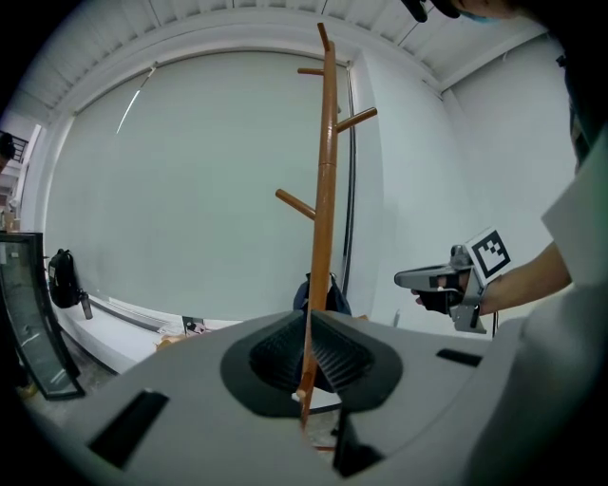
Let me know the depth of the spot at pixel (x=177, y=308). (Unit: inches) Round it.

About 23 in from the camera.

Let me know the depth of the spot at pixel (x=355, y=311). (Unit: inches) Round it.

About 27 in from the camera.

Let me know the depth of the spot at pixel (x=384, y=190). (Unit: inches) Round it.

About 22 in from the camera.

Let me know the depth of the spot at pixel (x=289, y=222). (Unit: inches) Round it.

About 28 in from the camera.

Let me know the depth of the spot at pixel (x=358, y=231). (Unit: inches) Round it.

About 29 in from the camera.

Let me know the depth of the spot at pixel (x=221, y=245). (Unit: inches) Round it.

About 25 in from the camera.

